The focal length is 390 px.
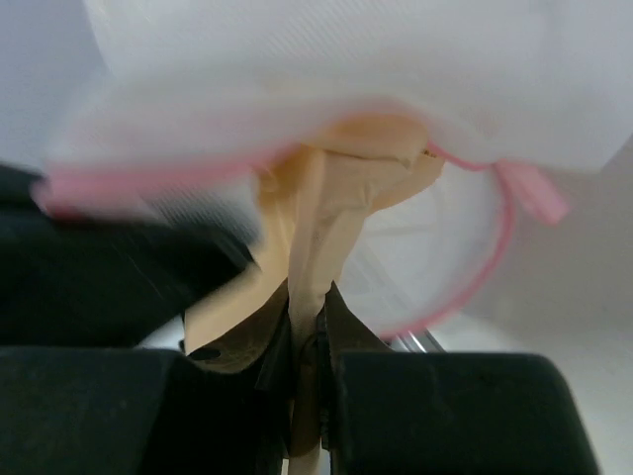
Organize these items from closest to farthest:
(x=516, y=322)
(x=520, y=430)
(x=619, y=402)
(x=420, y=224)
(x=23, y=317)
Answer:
(x=520, y=430) → (x=23, y=317) → (x=619, y=402) → (x=516, y=322) → (x=420, y=224)

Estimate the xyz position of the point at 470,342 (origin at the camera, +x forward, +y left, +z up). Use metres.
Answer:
(0.244, -0.092, -0.068)

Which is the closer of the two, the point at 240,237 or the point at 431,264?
the point at 240,237

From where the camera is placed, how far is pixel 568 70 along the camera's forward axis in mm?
143

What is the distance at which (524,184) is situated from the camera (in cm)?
18.0

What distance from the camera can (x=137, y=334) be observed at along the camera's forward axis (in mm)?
77

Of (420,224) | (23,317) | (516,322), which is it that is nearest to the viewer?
(23,317)

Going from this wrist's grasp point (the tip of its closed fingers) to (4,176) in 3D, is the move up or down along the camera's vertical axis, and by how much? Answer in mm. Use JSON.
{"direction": "up", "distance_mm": 30}

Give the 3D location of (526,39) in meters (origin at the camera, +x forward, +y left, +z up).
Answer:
(0.141, -0.074, 0.072)

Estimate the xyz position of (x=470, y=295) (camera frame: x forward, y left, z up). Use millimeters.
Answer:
(236, -89, -36)

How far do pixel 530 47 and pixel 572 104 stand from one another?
1.08 inches

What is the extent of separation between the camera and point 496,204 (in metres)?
0.199

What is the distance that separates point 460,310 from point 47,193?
228mm

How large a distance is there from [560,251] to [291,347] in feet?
0.466

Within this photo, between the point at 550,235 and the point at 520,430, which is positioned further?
the point at 550,235

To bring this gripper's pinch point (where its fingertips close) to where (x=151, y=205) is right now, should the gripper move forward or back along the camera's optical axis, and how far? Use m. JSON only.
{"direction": "back", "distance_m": 0.073}

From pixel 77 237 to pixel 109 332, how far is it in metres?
0.020

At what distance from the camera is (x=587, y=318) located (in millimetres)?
168

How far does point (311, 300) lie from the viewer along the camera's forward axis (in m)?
0.113

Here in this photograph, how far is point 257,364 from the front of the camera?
2.66 inches

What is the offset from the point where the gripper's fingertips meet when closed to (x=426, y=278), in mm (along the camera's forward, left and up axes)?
(100, -71, -9)

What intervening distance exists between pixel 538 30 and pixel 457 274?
138mm

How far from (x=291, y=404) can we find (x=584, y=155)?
14.5 centimetres

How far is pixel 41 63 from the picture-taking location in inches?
17.03

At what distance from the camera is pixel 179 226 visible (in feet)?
0.245

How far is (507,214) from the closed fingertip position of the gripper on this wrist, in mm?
112

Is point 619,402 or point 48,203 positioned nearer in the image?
point 48,203
